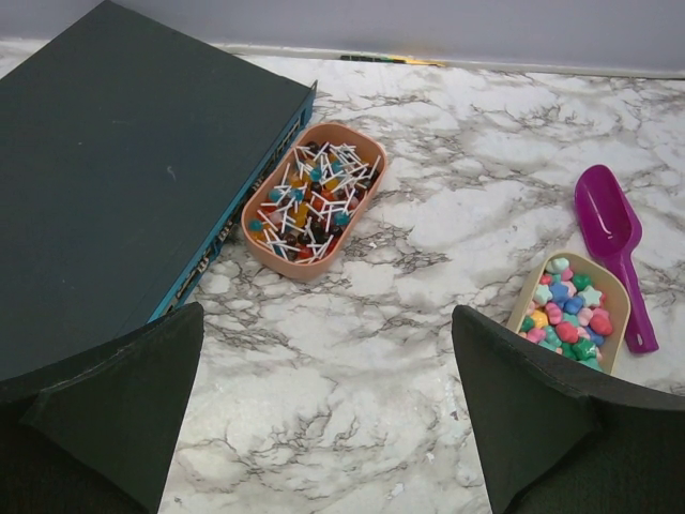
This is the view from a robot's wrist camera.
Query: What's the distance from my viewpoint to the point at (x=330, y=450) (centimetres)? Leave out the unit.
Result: 37.4
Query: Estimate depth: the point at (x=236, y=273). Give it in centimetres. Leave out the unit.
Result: 43.4
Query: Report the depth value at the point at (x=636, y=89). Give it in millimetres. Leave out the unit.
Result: 690
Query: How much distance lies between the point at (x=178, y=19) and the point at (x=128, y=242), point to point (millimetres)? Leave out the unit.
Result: 351
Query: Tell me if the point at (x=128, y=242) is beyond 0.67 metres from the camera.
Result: nope
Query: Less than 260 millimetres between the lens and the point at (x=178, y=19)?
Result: nope
